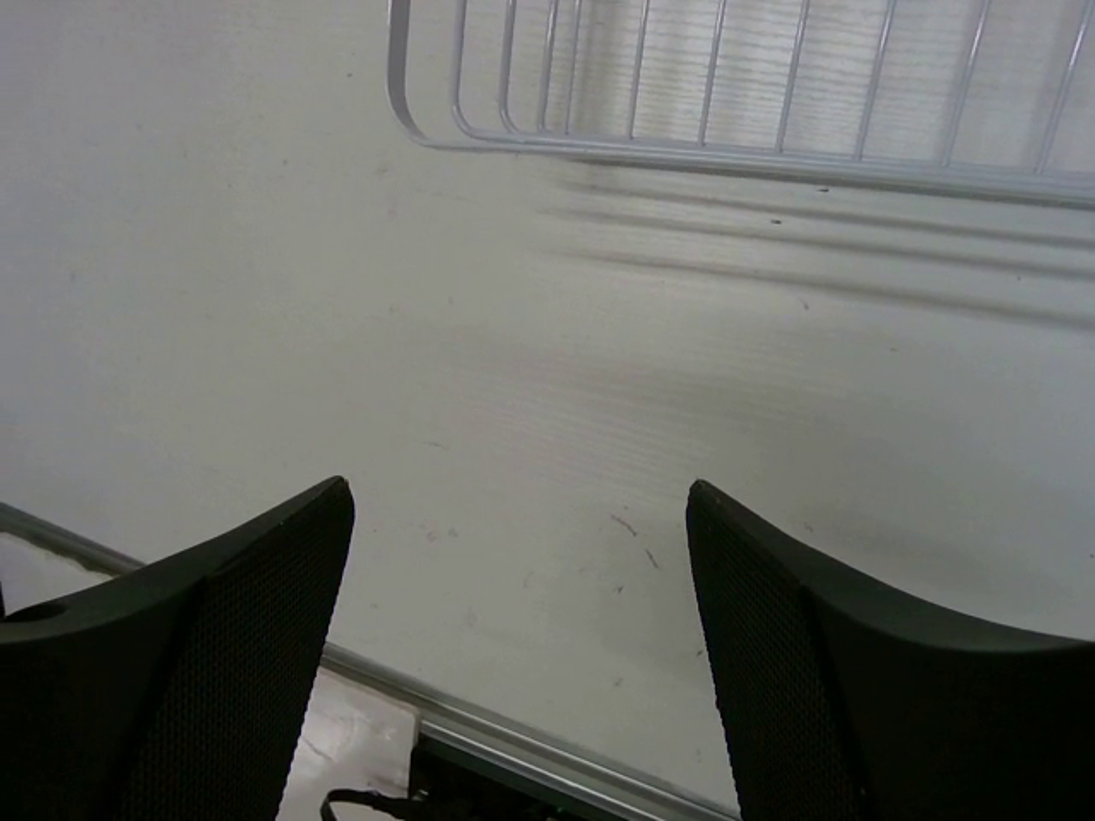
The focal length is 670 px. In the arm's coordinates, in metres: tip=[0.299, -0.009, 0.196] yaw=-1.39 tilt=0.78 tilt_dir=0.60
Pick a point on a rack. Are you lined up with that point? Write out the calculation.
Rack: pixel (964, 101)
Going straight down, the gripper lands at: (684, 388)
Error right in the picture: about 0.103 m
Error up in the picture: about 0.117 m
Picture right, in the arm's axes = (cos(yaw), sin(yaw)) = (cos(-1.39), sin(-1.39)) = (0.180, -0.984)
Picture up, in the arm's axes = (-sin(yaw), cos(yaw)) = (0.984, 0.180)
Move = error right * picture right + error up * picture up = 0.103 * (0.180, -0.984) + 0.117 * (0.984, 0.180) = (0.134, -0.080) m
New position = tip + move = (0.299, -0.009) + (0.134, -0.080) = (0.433, -0.089) m
Length of the move = sqrt(0.134^2 + (-0.080)^2) = 0.156 m
Lined up (within 0.02 m)? 0.156 >= 0.02, so no
